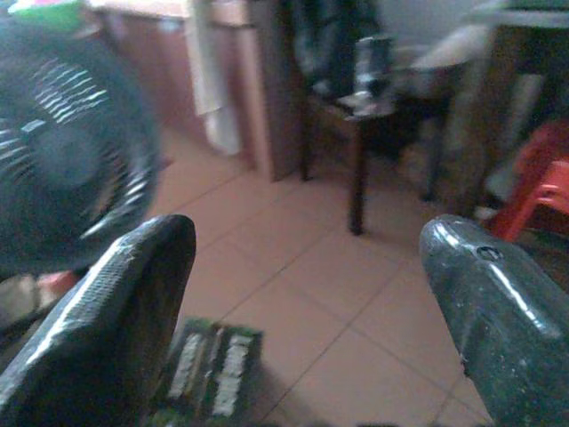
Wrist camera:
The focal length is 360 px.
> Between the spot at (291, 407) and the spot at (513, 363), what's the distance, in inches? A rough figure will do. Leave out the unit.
33
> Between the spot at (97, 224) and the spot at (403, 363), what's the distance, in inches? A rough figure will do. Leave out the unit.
29
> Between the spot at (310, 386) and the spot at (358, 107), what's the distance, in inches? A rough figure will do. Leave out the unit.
27
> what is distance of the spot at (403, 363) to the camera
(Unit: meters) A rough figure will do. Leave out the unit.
0.84
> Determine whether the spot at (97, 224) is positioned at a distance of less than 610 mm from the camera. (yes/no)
Yes
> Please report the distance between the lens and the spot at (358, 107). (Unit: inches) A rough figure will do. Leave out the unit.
37
